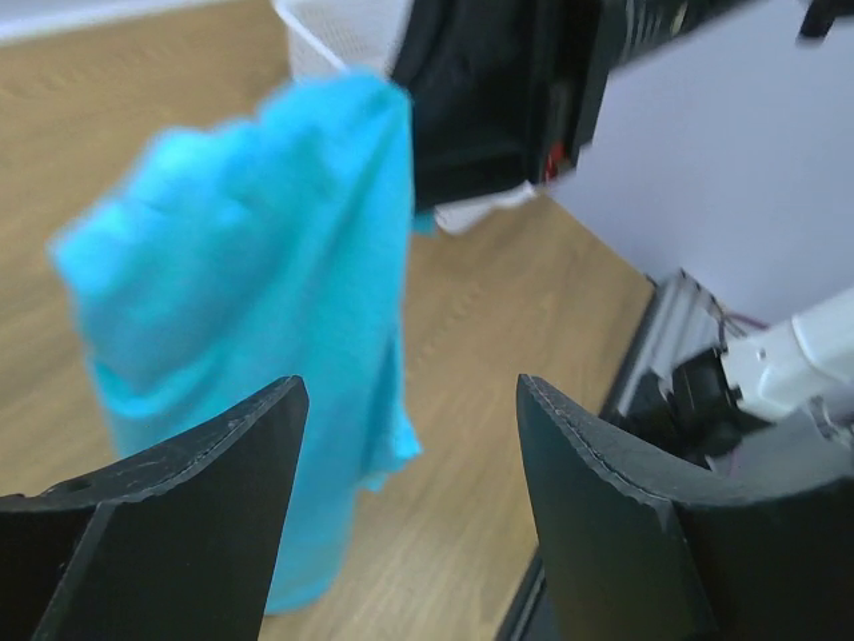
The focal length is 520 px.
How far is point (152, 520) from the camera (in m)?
0.068
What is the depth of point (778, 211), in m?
0.680
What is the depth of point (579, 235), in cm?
75.2
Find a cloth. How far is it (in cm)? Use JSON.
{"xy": [242, 263], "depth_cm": 19.0}
